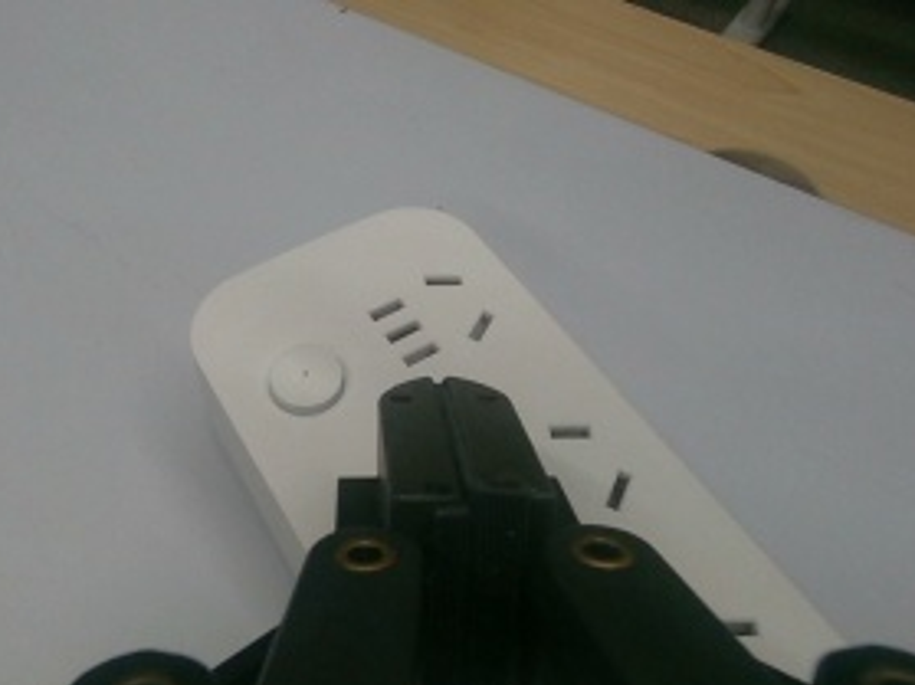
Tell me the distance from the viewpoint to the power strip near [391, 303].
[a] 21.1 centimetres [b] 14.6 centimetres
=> [b]
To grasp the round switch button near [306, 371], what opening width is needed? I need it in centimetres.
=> 1.4 centimetres
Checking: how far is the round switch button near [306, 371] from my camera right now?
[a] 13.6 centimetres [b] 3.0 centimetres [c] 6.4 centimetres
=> [a]
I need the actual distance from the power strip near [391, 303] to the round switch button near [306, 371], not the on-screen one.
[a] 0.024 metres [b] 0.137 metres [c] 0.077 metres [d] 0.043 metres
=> [a]
